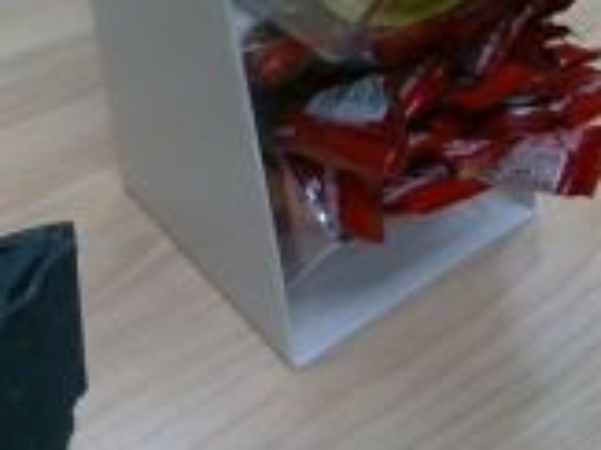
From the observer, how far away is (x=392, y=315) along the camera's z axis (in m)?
0.32

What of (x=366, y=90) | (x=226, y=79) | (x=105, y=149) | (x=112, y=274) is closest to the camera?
(x=366, y=90)

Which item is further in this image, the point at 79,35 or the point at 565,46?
the point at 79,35

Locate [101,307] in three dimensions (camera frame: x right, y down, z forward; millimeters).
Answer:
(-79, 33, 315)

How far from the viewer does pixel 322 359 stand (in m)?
0.30

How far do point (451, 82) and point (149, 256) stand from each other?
0.15m

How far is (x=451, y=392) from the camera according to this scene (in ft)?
0.96

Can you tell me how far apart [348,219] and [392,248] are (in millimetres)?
109

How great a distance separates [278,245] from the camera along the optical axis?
10.79 inches

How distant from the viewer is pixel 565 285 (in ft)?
1.09

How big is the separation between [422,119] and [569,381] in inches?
4.73

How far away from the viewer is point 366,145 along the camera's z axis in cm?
21.4

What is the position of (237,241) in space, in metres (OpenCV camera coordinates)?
(-0.023, 0.006, 0.286)

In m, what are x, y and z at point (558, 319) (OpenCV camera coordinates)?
(0.102, 0.037, 0.320)

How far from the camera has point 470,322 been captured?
0.32m

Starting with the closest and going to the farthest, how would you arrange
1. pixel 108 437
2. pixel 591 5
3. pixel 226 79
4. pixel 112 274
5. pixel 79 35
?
1. pixel 226 79
2. pixel 108 437
3. pixel 112 274
4. pixel 79 35
5. pixel 591 5

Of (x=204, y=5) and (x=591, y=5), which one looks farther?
(x=591, y=5)

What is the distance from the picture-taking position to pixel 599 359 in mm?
306

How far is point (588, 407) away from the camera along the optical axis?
0.956ft

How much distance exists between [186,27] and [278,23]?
3.8 cm

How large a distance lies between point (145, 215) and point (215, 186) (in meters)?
0.08

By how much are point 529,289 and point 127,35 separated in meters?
0.19

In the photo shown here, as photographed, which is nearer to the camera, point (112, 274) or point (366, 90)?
point (366, 90)
